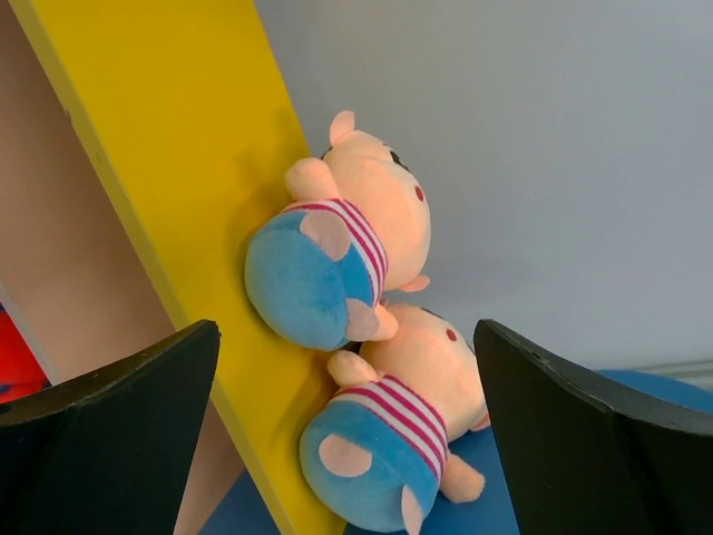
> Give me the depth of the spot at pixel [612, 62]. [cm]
Looks like 35.1 centimetres.
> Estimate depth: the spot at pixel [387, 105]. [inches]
I'd estimate 16.0 inches.
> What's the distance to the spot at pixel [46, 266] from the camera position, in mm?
Maybe 289 millimetres.
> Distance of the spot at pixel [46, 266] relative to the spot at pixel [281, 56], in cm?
approx 26.7 centimetres
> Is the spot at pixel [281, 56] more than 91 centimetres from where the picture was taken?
No
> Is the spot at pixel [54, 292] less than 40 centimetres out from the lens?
Yes
